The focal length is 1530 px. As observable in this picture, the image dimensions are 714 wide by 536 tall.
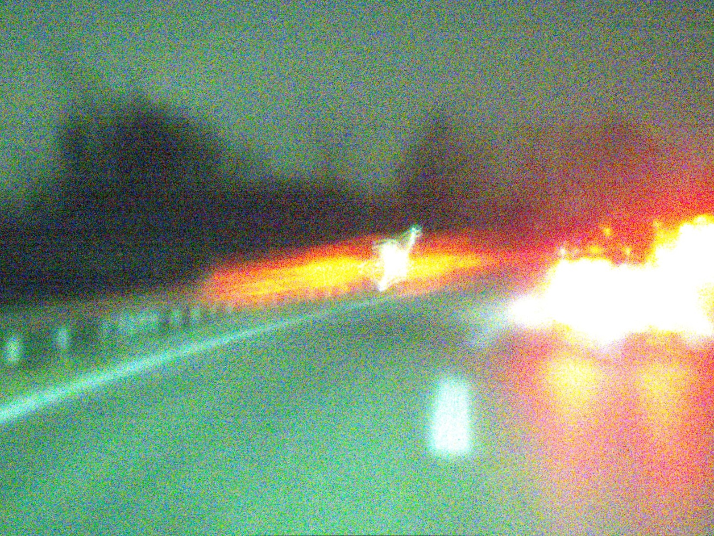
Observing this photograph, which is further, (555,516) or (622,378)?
(622,378)

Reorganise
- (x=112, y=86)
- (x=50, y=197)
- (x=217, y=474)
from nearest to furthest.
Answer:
1. (x=217, y=474)
2. (x=50, y=197)
3. (x=112, y=86)

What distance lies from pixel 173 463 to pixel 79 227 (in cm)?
2782

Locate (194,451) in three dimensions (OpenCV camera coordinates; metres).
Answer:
(-1.21, 1.36, 11.40)

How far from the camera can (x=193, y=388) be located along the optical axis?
15.9 meters

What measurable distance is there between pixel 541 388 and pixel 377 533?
29.2ft

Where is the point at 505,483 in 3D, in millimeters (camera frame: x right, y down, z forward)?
(1001, 1446, 10312)

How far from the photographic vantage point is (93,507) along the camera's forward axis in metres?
8.92

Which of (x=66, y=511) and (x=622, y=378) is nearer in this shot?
(x=66, y=511)

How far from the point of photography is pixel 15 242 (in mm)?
45325

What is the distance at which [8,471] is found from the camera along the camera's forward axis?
10366 mm

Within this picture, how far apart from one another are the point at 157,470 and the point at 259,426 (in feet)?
9.07

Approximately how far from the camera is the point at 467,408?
48.3ft

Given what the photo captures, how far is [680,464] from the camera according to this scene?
11374mm

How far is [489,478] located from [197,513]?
237 centimetres

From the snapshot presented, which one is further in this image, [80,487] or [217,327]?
[217,327]

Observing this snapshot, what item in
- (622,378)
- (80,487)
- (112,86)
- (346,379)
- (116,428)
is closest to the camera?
(80,487)

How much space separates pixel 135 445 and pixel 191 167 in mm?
26266

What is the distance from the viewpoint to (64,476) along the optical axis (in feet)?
33.3

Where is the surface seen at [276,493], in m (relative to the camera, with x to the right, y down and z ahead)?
(-0.51, 1.43, 9.78)

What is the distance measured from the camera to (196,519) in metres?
8.65

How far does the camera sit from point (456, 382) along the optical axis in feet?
56.6

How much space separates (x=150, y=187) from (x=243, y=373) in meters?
19.5
